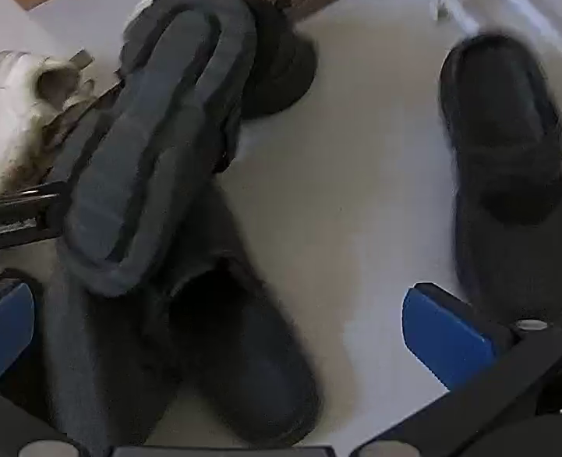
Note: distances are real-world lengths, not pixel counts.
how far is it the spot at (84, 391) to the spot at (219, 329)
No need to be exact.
126 millimetres
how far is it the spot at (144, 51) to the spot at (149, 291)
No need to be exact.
195 millimetres
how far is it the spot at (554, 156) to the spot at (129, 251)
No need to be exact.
323 millimetres
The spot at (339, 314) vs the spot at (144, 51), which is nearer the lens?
the spot at (144, 51)
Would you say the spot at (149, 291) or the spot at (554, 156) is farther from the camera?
the spot at (149, 291)
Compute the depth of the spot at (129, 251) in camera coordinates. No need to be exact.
429 millimetres
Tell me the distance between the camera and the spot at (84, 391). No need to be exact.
435 millimetres
